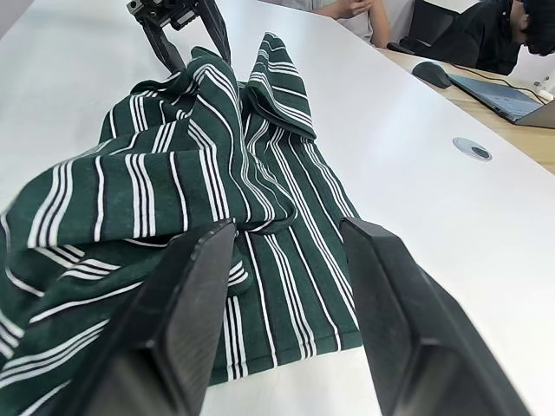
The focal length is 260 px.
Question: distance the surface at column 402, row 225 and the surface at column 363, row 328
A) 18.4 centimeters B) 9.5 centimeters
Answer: A

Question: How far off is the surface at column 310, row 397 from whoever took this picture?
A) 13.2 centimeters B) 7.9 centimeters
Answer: A

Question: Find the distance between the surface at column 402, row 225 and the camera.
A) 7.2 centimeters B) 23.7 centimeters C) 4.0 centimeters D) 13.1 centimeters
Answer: B

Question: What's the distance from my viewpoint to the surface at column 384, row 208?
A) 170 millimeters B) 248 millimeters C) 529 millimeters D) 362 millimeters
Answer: B

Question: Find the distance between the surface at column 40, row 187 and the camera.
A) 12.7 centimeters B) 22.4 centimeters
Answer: A

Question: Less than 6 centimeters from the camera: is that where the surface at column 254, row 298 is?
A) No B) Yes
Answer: A

